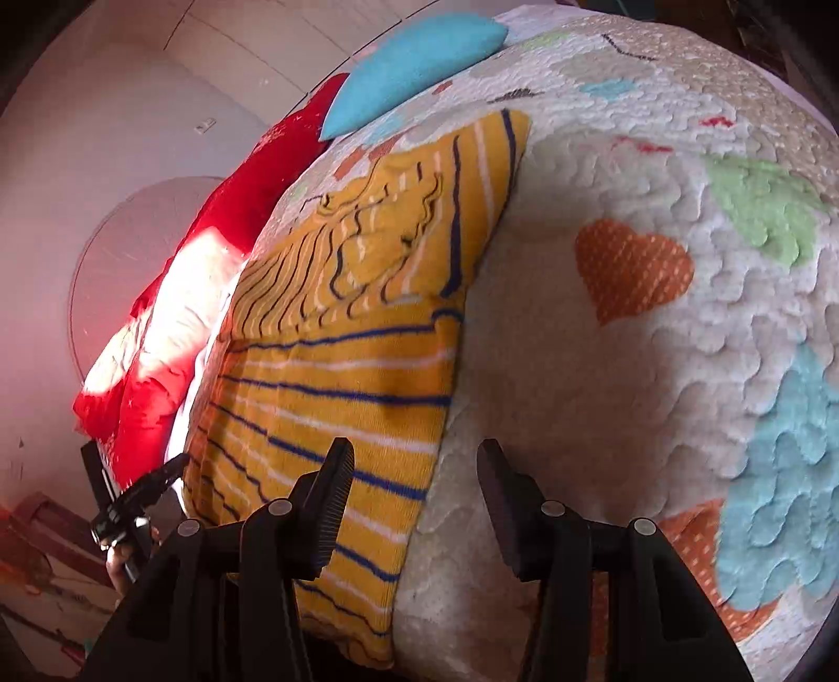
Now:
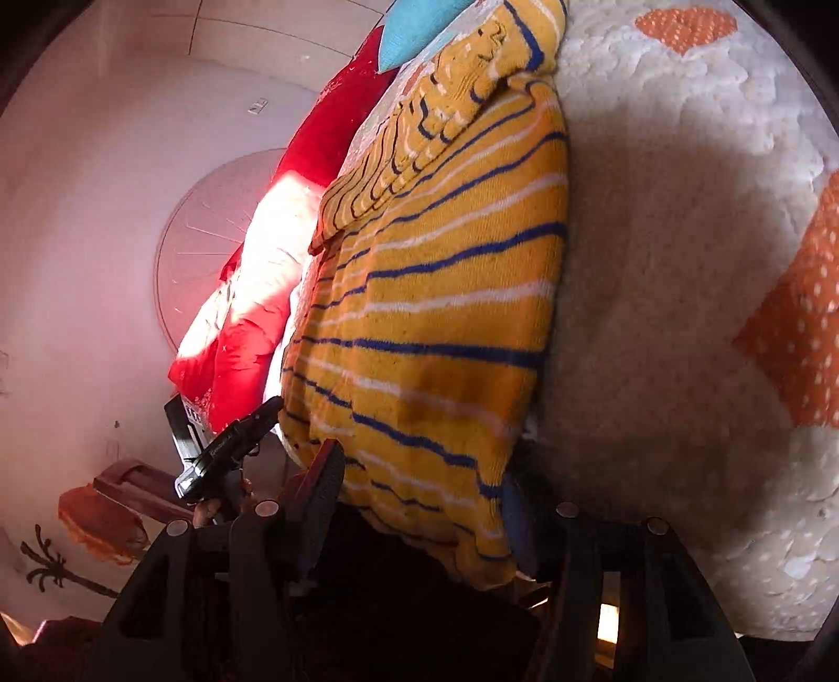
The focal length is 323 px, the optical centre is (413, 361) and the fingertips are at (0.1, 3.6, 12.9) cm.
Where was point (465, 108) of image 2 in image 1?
[373, 299]
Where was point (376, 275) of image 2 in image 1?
[276, 443]
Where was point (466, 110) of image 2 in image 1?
[374, 303]
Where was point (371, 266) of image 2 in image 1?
[272, 428]
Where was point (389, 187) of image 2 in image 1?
[295, 327]
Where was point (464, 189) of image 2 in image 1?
[357, 397]
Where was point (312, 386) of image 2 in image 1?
[220, 498]
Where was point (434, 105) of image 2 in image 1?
[349, 263]
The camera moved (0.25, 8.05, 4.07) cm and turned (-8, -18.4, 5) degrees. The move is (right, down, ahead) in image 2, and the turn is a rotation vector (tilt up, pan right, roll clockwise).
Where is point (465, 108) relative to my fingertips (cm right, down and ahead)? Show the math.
Match in image 1: (373, 299)
Lens distortion: too large to triangulate
Estimated depth ≈ 15.1 cm
Right of the camera ≈ 3.2 cm
Down from the camera ≈ -15.5 cm
Offset = (right, down, depth) - fingertips = (3.2, -15.5, 15.1) - (0.1, 3.6, 12.9) = (3.1, -19.1, 2.2) cm
Is that point where the fingertips would close? no
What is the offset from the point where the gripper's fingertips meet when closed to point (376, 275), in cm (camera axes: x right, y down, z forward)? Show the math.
Match in image 1: (276, 443)
Lens distortion: too large to triangulate
Estimated depth ≈ 18.5 cm
Right of the camera = (x - centre x) · depth / focal length = (376 - 413) · 18.5 / 323 = -2.1 cm
Down from the camera = (y - centre y) · depth / focal length = (275 - 361) · 18.5 / 323 = -4.9 cm
Offset = (right, down, depth) - fingertips = (-2.1, -4.9, 18.5) - (0.1, 3.6, 12.9) = (-2.2, -8.5, 5.6) cm
Is that point where the fingertips would close? no
